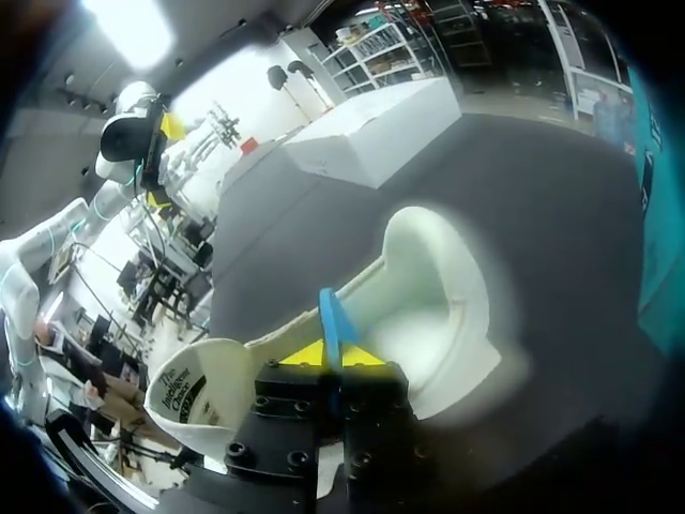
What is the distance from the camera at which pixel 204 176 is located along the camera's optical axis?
339.7cm

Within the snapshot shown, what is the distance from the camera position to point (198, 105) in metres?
2.907

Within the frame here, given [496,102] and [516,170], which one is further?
[496,102]

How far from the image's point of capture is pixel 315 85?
3.657m

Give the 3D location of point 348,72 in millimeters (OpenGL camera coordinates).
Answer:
(262, 3895, -3513)

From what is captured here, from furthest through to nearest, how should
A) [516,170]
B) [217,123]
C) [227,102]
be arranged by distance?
[227,102], [217,123], [516,170]

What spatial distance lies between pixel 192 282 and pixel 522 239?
204.5 centimetres

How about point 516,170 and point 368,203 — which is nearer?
point 516,170

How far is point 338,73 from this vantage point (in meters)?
3.443

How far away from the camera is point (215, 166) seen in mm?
3418

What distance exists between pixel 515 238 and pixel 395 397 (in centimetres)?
19.1

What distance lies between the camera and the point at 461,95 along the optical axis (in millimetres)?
2214

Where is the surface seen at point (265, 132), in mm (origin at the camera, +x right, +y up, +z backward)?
(-1365, 2488, -3780)

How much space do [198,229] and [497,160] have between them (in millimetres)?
3734

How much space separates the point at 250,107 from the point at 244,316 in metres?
4.551

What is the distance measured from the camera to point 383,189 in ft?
1.091

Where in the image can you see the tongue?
(337, 323)

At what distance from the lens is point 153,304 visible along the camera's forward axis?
6.780 ft
